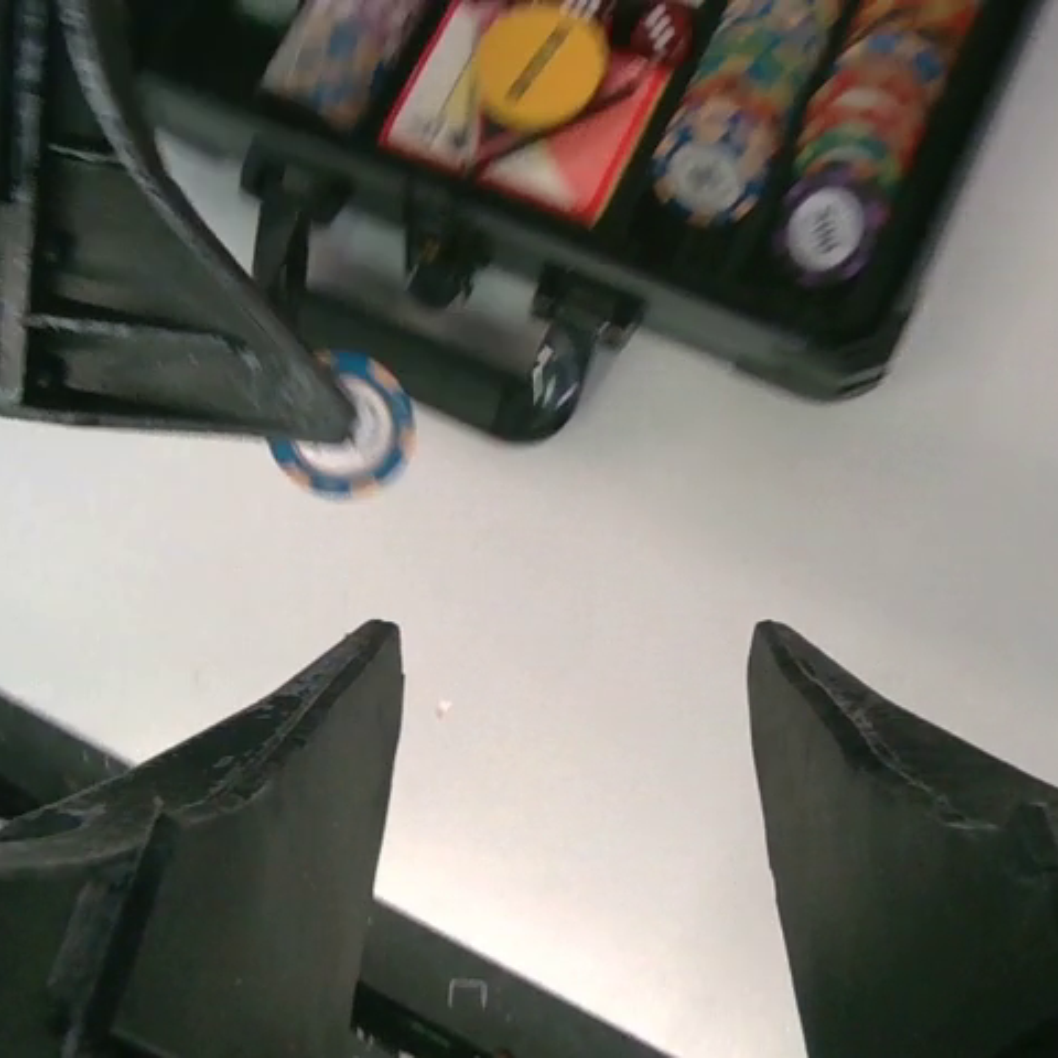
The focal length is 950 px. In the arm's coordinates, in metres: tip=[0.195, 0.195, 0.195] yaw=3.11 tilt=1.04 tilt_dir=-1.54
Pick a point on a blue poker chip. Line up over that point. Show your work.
Blue poker chip: pixel (340, 472)
Spot straight below the gripper: (635, 652)
Error right in the picture: about -0.078 m
Error up in the picture: about 0.049 m
Picture right, in the arm's axes = (cos(yaw), sin(yaw)) = (cos(3.11), sin(3.11)) = (-1.000, 0.032)
Picture up, in the arm's axes = (-sin(yaw), cos(yaw)) = (-0.032, -1.000)
Move = error right * picture right + error up * picture up = -0.078 * (-1.000, 0.032) + 0.049 * (-0.032, -1.000) = (0.076, -0.051) m
Target = tip + move = (0.195, 0.195) + (0.076, -0.051) = (0.271, 0.144) m
Length of the move = sqrt(0.076^2 + (-0.051)^2) = 0.092 m
Already lined up (within 0.02 m)? 0.092 >= 0.02, so no
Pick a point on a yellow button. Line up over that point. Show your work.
Yellow button: pixel (541, 54)
Spot straight below the gripper: (635, 652)
Error right in the picture: about -0.031 m
Error up in the picture: about 0.214 m
Picture right, in the arm's axes = (cos(yaw), sin(yaw)) = (cos(3.11), sin(3.11)) = (-1.000, 0.032)
Picture up, in the arm's axes = (-sin(yaw), cos(yaw)) = (-0.032, -1.000)
Move = error right * picture right + error up * picture up = -0.031 * (-1.000, 0.032) + 0.214 * (-0.032, -1.000) = (0.024, -0.215) m
Target = tip + move = (0.195, 0.195) + (0.024, -0.215) = (0.219, -0.020) m
Length of the move = sqrt(0.024^2 + (-0.215)^2) = 0.216 m
Already lined up (within 0.02 m)? 0.216 >= 0.02, so no
